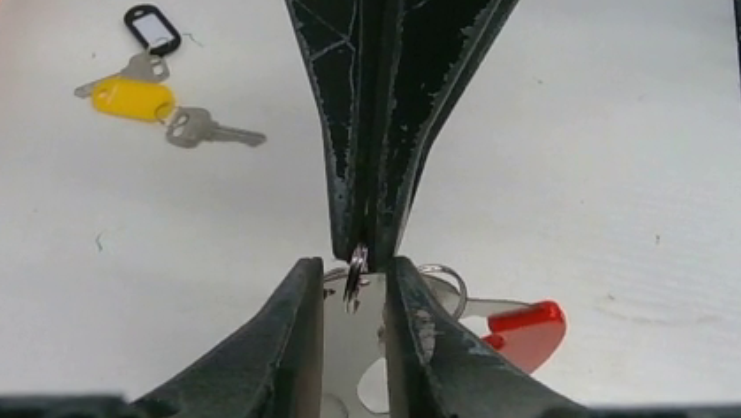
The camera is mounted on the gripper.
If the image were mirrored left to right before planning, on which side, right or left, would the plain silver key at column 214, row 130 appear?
Right
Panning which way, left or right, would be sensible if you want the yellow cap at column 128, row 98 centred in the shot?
Left
